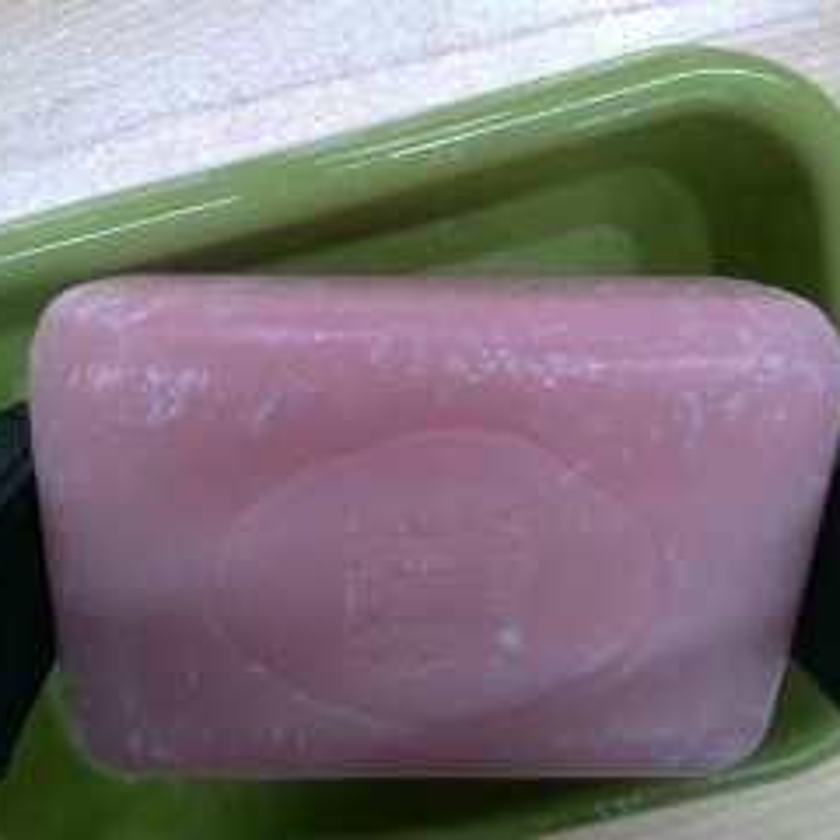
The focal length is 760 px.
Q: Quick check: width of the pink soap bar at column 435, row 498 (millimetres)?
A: Around 47 millimetres
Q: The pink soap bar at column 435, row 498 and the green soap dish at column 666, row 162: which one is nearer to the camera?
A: The pink soap bar
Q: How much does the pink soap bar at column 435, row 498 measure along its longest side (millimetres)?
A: Around 68 millimetres
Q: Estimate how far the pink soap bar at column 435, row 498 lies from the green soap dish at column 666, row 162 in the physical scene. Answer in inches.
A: Around 2.4 inches
